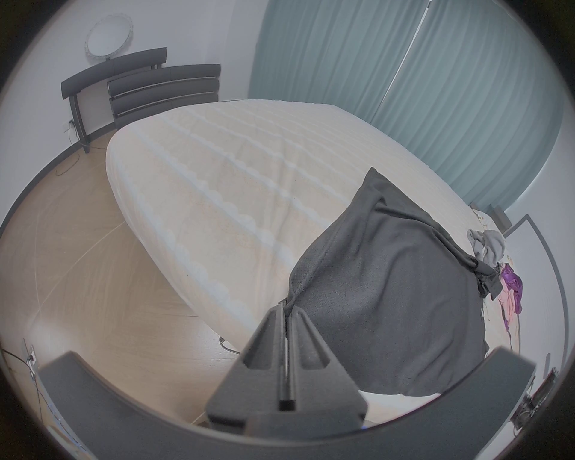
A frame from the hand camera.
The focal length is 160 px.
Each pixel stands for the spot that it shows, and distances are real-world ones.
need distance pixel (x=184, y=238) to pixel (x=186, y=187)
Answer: 7.9 cm.
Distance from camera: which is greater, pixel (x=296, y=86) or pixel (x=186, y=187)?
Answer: Pixel (x=296, y=86).
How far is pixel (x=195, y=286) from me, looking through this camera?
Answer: 13.6 cm.
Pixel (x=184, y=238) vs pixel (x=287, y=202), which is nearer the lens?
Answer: Pixel (x=184, y=238).
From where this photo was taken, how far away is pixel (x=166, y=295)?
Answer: 42.6 cm.
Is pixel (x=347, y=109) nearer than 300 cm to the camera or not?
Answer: Yes.
